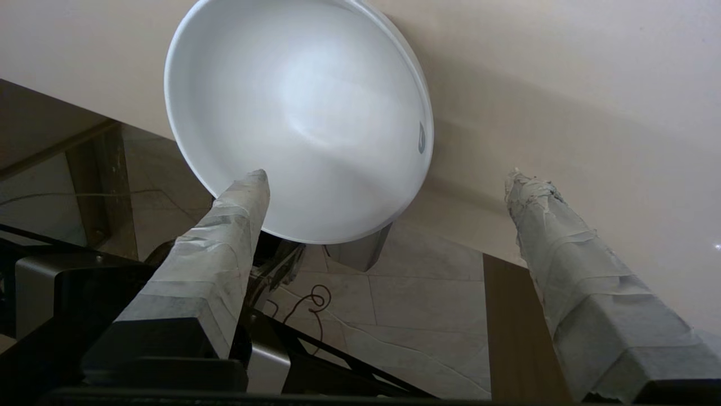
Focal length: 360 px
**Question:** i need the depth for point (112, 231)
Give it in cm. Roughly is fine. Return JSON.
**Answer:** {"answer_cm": 163}

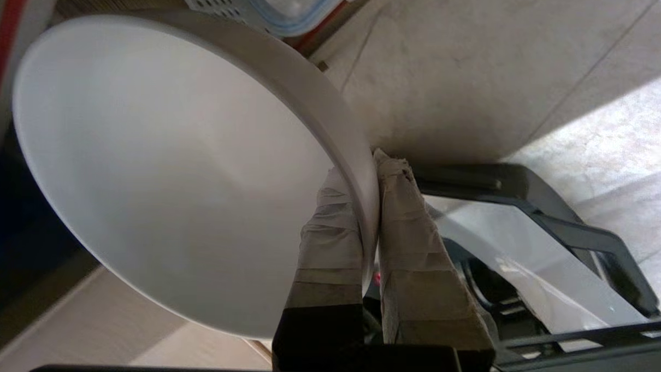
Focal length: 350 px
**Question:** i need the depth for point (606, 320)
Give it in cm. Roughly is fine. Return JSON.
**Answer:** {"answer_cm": 44}

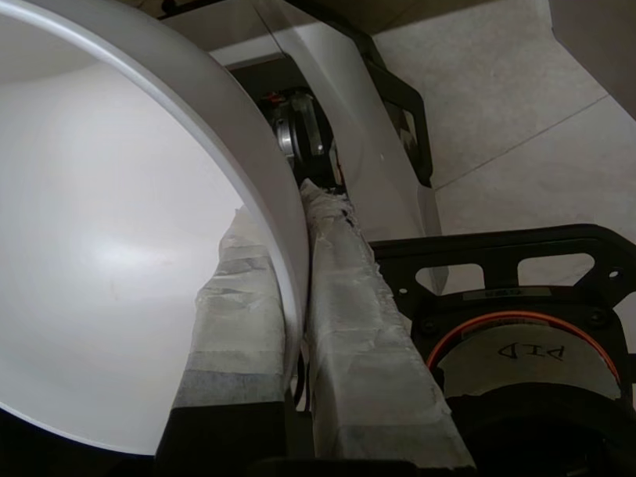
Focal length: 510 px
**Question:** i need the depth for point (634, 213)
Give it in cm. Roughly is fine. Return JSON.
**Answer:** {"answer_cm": 111}

